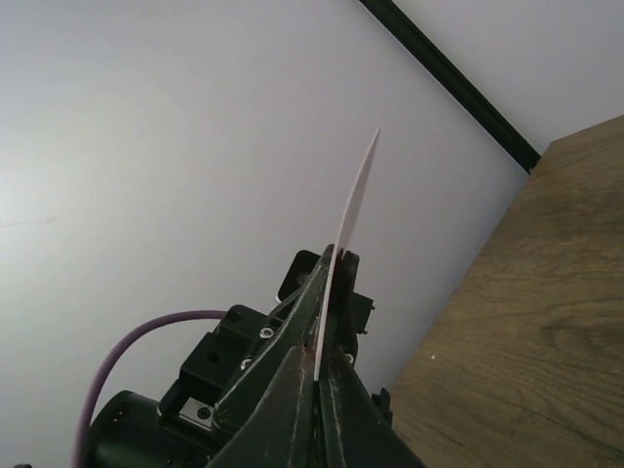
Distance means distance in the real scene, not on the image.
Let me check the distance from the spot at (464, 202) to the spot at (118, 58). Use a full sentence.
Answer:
The straight-line distance between the spot at (464, 202) and the spot at (118, 58) is 26.2 inches.
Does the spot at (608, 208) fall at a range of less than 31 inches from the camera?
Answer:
yep
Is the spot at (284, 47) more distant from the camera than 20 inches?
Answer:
yep
